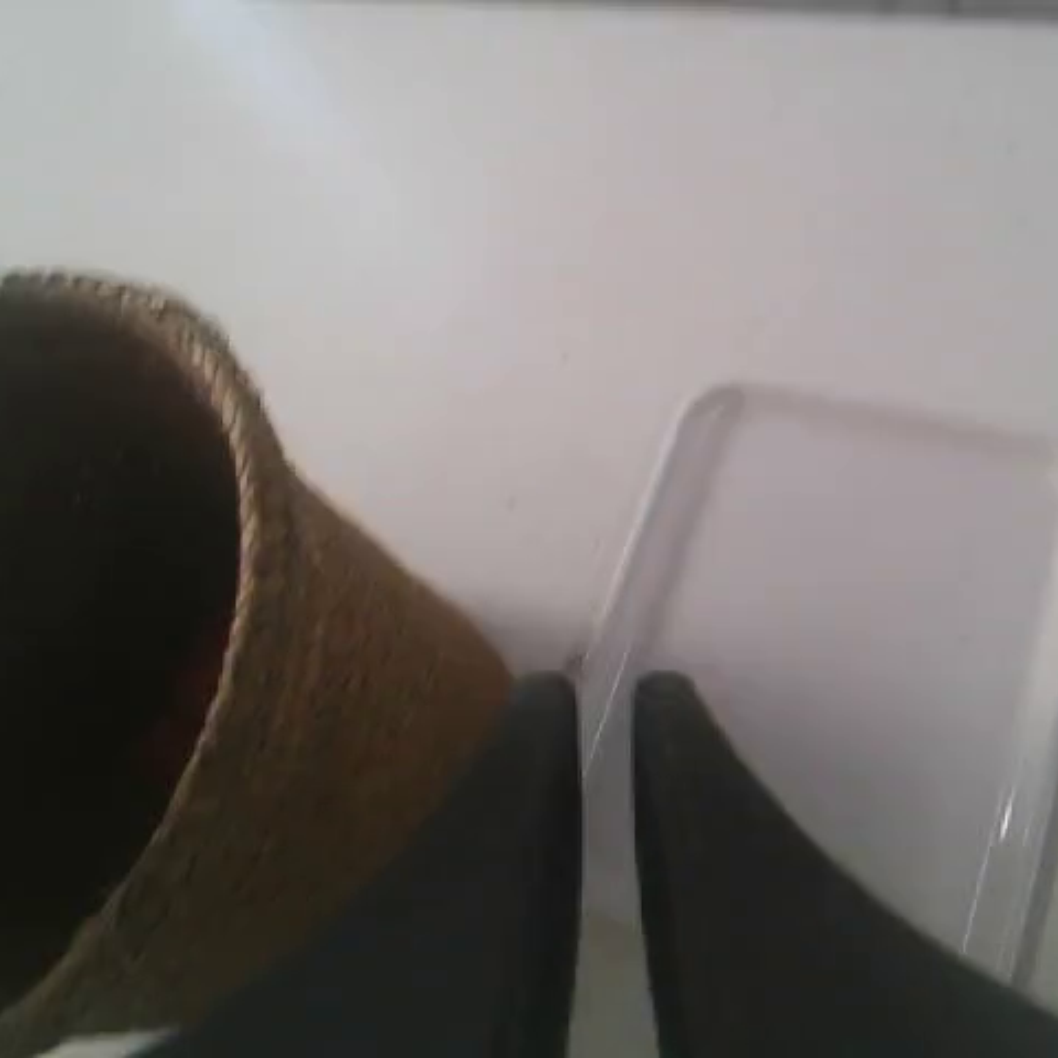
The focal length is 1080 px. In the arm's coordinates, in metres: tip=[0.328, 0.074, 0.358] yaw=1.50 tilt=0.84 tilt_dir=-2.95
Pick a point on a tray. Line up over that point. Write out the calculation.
Tray: pixel (876, 620)
Going straight down, the gripper lands at: (810, 939)
Offset right in the image ≈ 0.038 m
Offset up in the image ≈ 0.127 m
Image right, in the arm's axes = (cos(yaw), sin(yaw)) = (cos(1.50), sin(1.50)) = (0.071, 0.997)
Image up, in the arm's axes = (-sin(yaw), cos(yaw)) = (-0.997, 0.071)
Move = offset right × image right + offset up × image up = 0.038 × (0.071, 0.997) + 0.127 × (-0.997, 0.071) = (-0.124, 0.047) m
New position = tip + move = (0.328, 0.074) + (-0.124, 0.047) = (0.204, 0.121) m
Length of the move = √((-0.124)² + 0.047²) = 0.133 m
Lined up before the move (within 0.02 m)? 0.133 ≥ 0.02, so no
